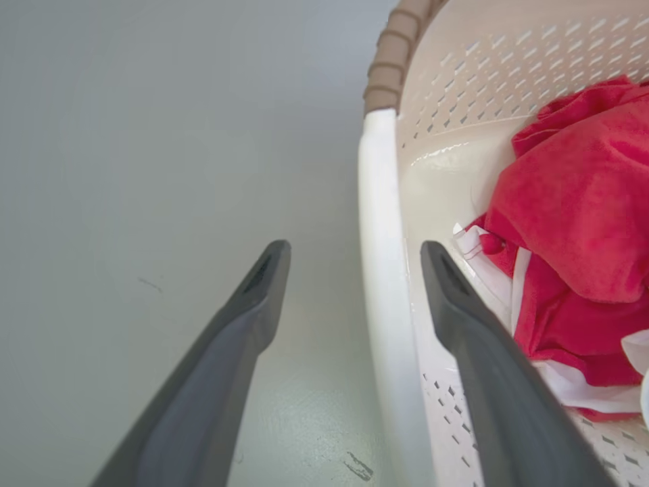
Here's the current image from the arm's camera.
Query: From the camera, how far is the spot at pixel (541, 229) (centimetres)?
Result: 16.1 cm.
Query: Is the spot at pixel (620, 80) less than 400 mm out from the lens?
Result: Yes.
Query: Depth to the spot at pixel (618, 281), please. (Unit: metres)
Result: 0.146 m.
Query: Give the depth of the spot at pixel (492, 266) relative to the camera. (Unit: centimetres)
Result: 19.3 cm.
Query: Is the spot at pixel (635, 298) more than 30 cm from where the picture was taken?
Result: No.
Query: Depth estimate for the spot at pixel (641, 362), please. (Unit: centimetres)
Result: 15.0 cm.
